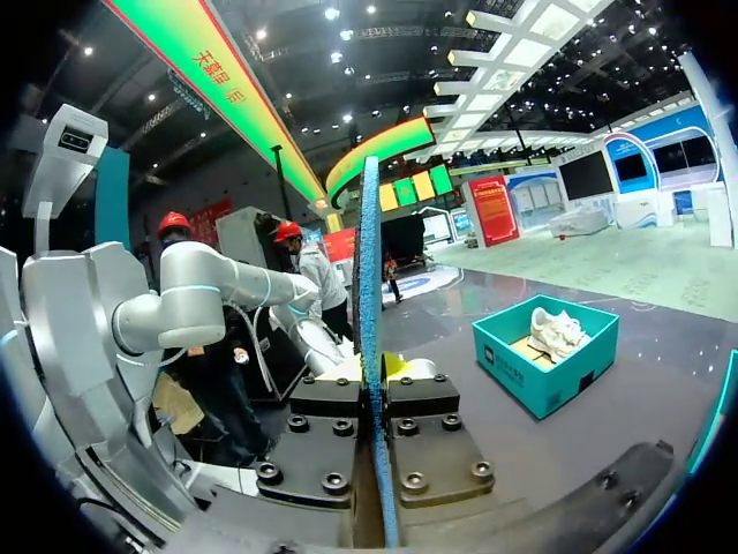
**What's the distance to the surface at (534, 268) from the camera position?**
390.5 centimeters

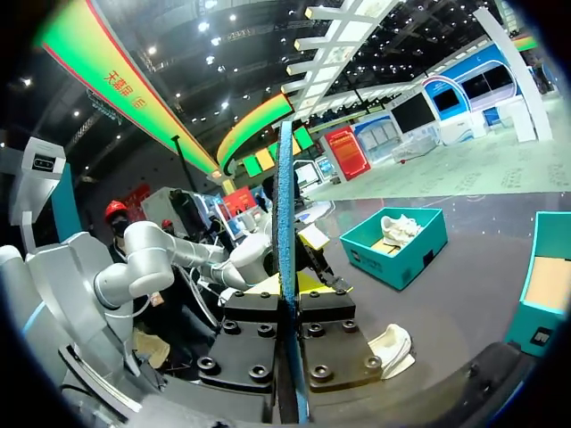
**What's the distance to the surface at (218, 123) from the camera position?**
737.2 centimeters

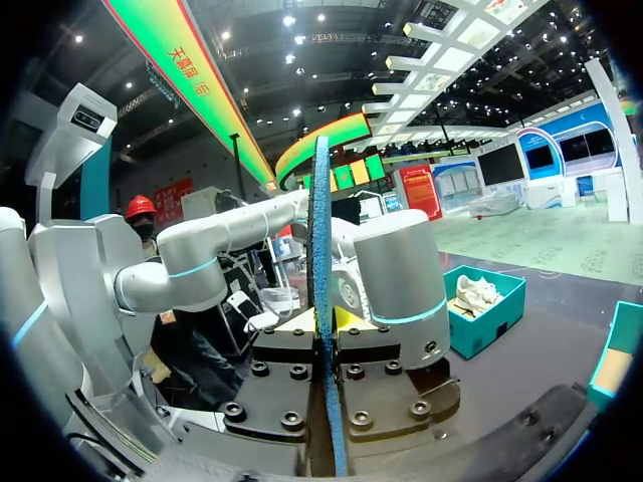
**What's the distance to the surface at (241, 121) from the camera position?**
593.1 centimeters

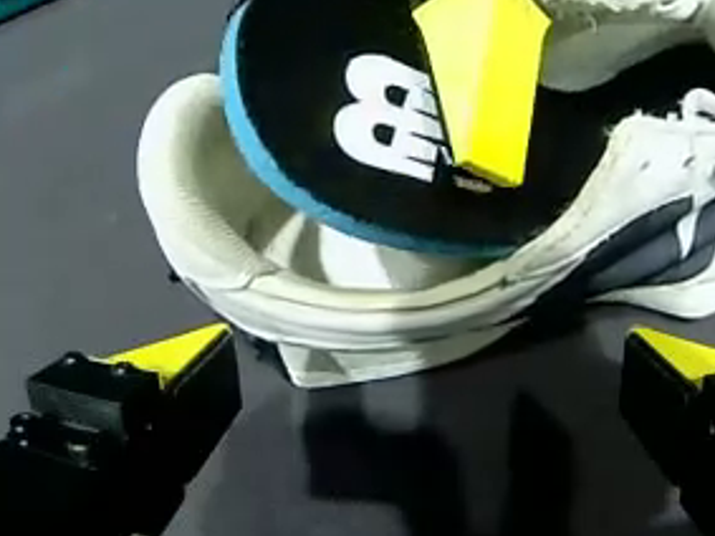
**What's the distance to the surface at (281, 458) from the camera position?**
20.1 centimeters

